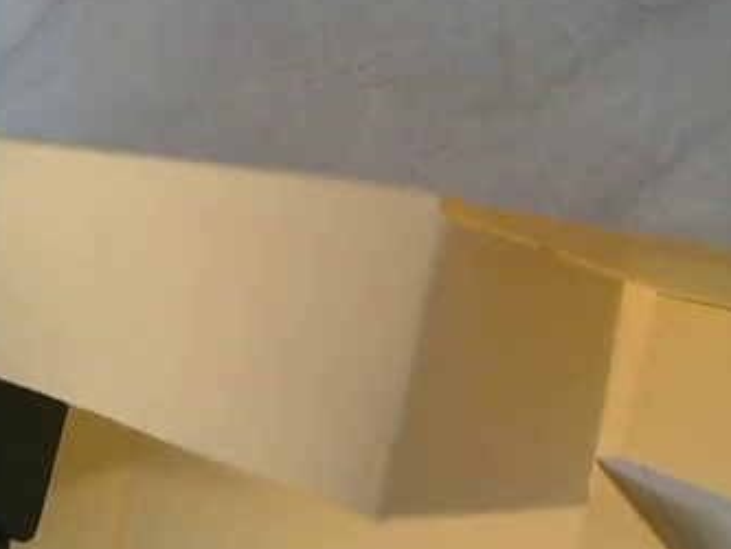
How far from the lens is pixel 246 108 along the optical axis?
0.806 feet

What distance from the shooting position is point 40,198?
140mm

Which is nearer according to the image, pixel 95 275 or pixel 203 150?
pixel 95 275

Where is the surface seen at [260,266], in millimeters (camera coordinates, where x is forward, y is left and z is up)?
(116, 14, 1)

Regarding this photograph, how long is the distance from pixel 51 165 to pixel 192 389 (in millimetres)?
46

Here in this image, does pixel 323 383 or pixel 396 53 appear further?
pixel 396 53

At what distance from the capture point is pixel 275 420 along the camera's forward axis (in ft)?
0.37

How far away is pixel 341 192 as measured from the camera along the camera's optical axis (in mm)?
111

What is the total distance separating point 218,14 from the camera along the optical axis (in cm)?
25.3

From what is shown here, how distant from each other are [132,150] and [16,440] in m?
0.11

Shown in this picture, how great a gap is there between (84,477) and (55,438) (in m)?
0.07

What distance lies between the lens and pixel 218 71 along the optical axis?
0.25m

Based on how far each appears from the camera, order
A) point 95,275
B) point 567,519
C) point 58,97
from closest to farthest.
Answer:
point 95,275 → point 567,519 → point 58,97

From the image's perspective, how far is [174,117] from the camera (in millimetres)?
260

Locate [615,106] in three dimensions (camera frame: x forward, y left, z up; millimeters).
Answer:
(192, -54, 36)

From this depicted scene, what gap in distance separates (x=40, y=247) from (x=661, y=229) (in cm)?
12.4

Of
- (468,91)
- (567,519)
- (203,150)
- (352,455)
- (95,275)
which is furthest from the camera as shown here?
(203,150)

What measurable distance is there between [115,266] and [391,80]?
11.3cm

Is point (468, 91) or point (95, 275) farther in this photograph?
point (468, 91)

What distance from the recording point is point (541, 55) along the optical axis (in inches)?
7.93

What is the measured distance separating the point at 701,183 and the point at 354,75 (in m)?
0.09

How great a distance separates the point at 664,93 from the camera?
0.19m

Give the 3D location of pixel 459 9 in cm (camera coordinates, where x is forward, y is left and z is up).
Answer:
(21.3, -2.3, 6.3)
